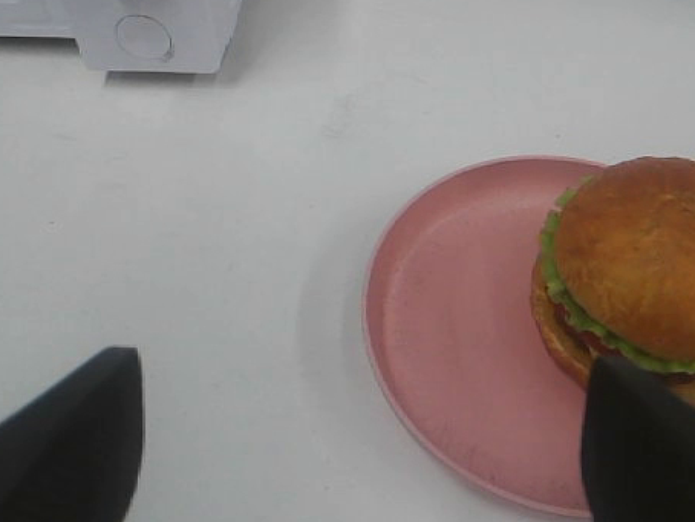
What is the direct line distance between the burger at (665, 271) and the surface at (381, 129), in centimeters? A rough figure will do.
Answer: 24
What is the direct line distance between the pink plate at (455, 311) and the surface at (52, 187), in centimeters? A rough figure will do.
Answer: 26
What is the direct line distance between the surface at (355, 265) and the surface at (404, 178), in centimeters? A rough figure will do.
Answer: 7
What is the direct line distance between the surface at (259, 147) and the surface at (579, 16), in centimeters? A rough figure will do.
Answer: 27
